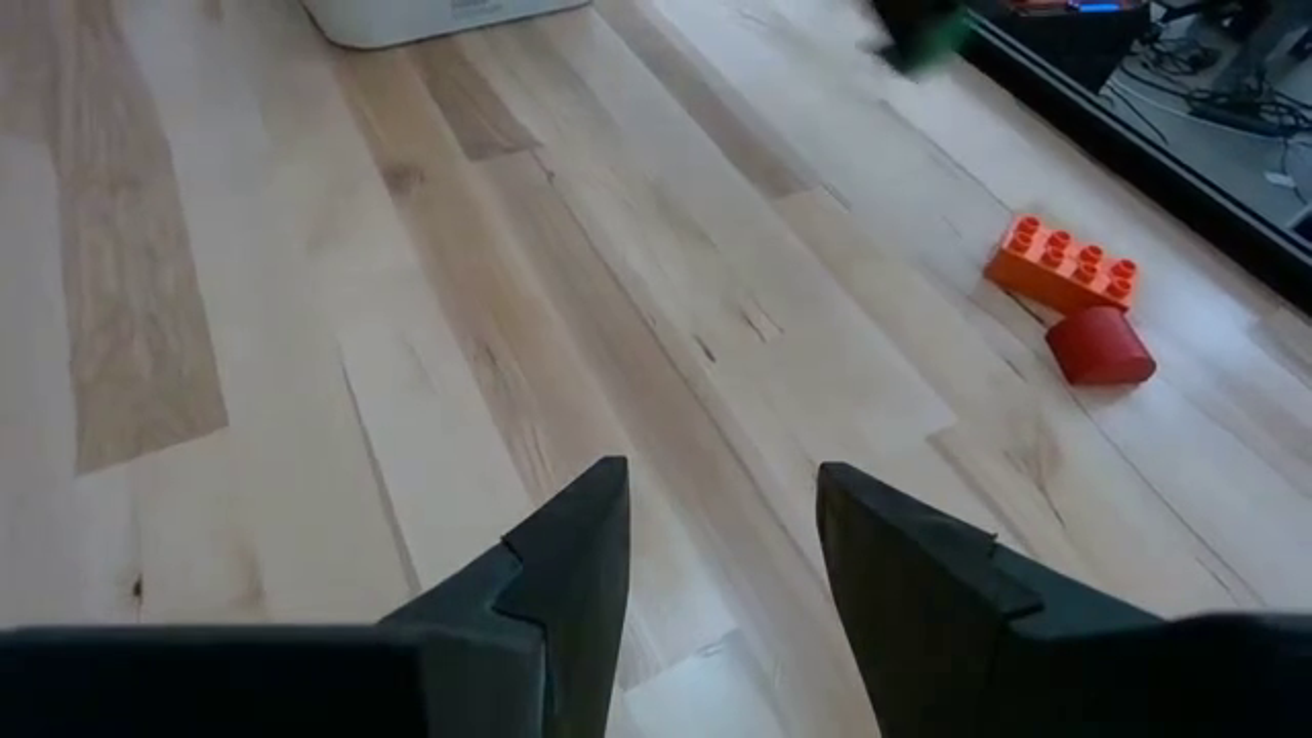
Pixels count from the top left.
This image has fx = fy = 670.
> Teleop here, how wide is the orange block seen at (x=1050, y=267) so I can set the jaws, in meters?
I'd say 0.035 meters.
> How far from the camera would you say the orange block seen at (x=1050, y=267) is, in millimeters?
Maybe 319 millimeters.
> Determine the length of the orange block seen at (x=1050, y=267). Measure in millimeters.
Looks like 64 millimeters.
